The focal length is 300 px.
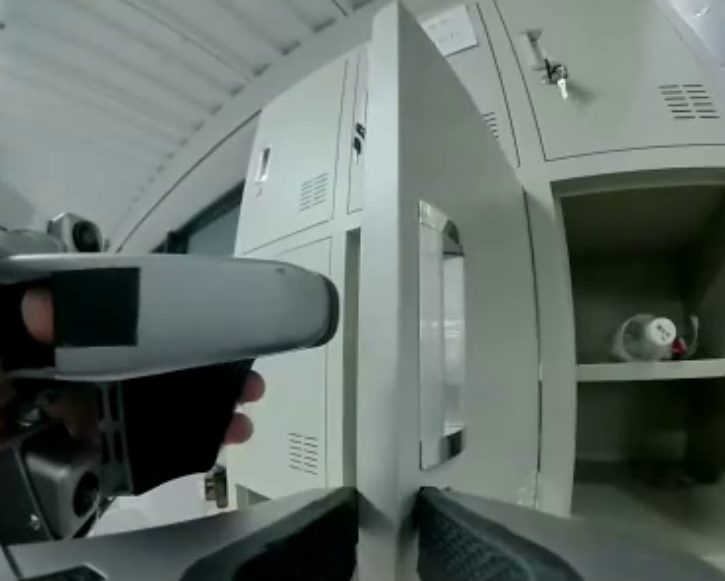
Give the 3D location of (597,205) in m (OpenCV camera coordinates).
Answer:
(0.302, -0.122, 0.326)

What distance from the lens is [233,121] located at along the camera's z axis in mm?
1883

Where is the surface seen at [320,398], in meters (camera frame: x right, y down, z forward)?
(-0.066, 0.162, 0.429)

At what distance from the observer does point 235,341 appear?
0.077 metres

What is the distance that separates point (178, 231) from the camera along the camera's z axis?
308.6cm

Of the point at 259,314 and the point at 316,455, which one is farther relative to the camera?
the point at 316,455

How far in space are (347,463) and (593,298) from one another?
60.2 cm

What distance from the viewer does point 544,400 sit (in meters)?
0.259

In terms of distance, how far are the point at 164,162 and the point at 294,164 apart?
264.6cm

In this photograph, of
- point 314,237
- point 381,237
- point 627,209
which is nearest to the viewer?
point 381,237

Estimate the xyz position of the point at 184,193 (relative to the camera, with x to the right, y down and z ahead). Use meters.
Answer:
(-1.596, -0.905, 2.510)

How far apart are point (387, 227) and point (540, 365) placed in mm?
254

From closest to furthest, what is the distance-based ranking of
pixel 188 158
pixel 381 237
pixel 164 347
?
pixel 164 347
pixel 381 237
pixel 188 158

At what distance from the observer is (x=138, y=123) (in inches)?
77.11

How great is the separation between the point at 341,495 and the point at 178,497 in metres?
1.748

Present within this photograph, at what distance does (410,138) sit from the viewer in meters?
0.131

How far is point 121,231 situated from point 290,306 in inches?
177.60

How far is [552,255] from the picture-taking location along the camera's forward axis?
0.293m

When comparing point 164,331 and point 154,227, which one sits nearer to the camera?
point 164,331

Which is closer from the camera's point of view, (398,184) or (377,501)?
(377,501)

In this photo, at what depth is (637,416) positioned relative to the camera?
0.456 m

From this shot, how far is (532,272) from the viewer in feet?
0.979

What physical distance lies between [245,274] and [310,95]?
0.739 meters
